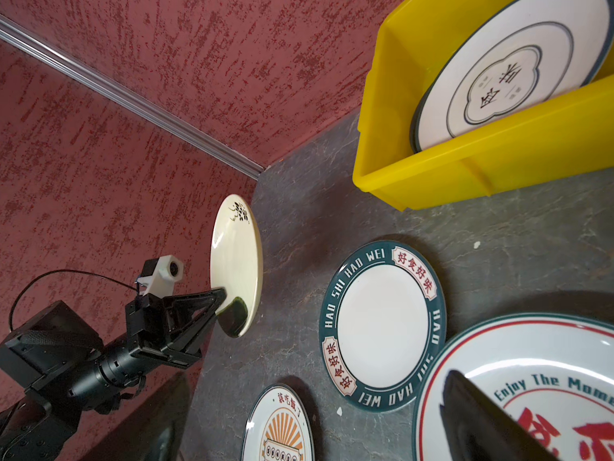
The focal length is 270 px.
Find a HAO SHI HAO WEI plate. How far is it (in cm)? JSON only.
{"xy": [382, 317], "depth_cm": 32.4}
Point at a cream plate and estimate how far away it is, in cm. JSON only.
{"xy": [237, 249], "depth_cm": 34.7}
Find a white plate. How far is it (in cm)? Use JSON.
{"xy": [583, 379], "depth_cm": 18.0}
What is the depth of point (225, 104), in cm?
66.4
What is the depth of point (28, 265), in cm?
57.9
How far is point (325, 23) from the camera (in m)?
0.43
